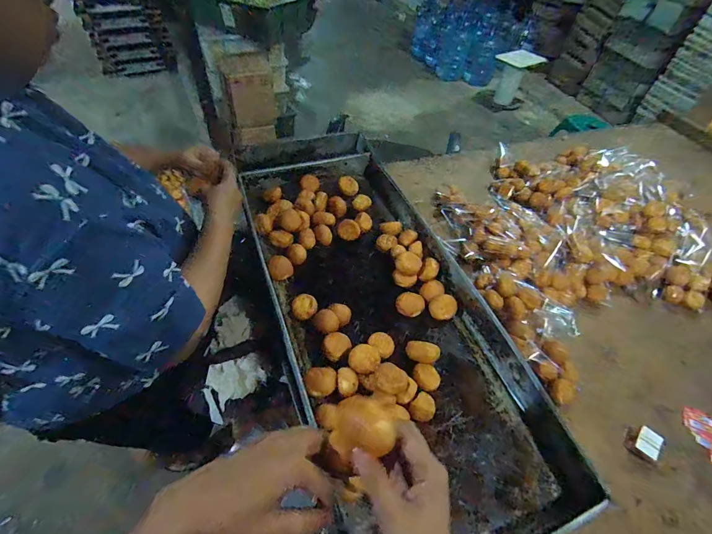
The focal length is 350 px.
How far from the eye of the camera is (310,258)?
0.792 m

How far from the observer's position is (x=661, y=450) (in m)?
0.675

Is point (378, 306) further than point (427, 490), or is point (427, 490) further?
point (378, 306)

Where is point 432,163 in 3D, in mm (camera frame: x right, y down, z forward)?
(281, -382, 1296)

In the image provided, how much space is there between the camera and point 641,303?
3.073 feet

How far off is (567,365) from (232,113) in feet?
6.653

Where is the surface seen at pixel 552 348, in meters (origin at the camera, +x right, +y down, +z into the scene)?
(0.428, 0.177, 0.767)

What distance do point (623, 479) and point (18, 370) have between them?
1.031m

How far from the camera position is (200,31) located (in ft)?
5.823

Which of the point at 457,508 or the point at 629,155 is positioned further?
the point at 629,155

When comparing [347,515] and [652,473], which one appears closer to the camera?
[347,515]

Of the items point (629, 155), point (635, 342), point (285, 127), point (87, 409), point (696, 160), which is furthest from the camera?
point (285, 127)

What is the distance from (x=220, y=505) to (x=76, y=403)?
0.458 metres

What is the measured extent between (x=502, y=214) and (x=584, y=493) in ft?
2.528

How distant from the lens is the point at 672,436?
0.701 m

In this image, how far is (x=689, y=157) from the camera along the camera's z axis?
1505 mm

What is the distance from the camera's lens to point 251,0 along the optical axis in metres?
1.992

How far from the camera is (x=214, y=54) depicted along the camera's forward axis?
1.832 metres

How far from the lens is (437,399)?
608mm

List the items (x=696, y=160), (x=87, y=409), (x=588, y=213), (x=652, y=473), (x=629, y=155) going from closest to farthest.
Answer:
(x=87, y=409) < (x=652, y=473) < (x=588, y=213) < (x=629, y=155) < (x=696, y=160)

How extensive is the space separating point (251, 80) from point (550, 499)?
2.146 m

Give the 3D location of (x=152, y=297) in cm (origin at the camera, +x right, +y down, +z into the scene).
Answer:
(-26.6, 4.0, 46.0)

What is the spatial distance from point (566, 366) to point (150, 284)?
2.599 feet
